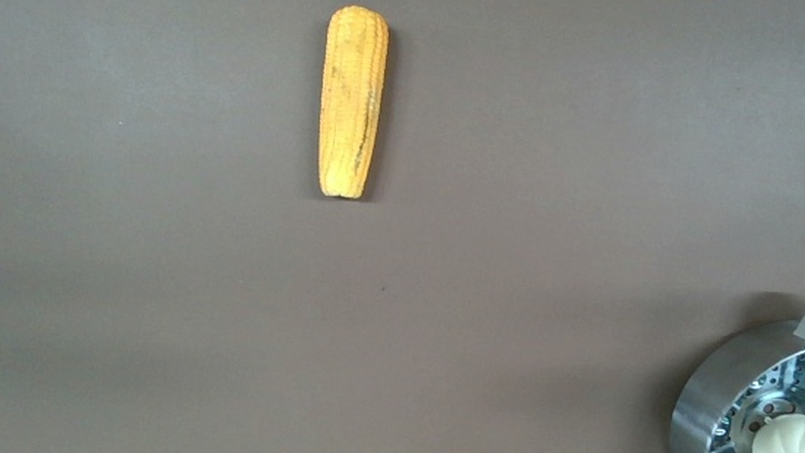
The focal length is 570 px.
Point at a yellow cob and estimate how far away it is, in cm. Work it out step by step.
Position in the image: (355, 47)
Endpoints: (340, 195), (361, 7)
Span in the image = √((361 − 340)² + (195 − 7)²) = 189 px
True span ≈ 15.1 cm
Depth = focal length × true span ÷ span in the image = 570 × 15.1 ÷ 189 = 45.5 cm
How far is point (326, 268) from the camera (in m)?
0.536
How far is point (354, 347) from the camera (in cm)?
55.3
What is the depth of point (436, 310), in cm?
54.9
